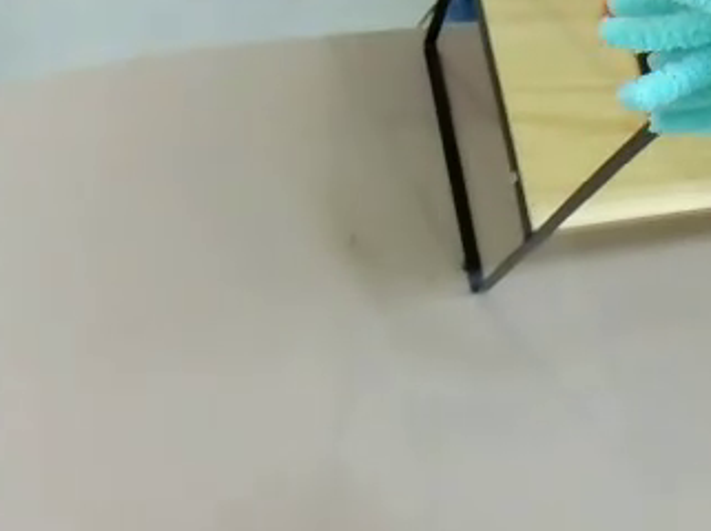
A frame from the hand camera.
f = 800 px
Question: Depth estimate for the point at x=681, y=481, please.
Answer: The depth is 24.8 inches.

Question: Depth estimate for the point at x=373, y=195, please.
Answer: The depth is 24.5 inches.

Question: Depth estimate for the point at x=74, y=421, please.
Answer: The depth is 20.4 inches.

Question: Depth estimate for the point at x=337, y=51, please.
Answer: The depth is 25.4 inches.

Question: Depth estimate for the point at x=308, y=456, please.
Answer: The depth is 21.8 inches.

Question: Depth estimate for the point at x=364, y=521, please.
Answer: The depth is 21.7 inches.

